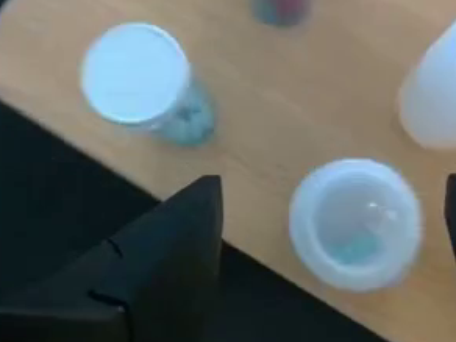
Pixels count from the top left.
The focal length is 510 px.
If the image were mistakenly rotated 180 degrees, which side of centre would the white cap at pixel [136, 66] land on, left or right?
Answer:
Right.
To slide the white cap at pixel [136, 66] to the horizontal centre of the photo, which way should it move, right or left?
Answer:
Right.
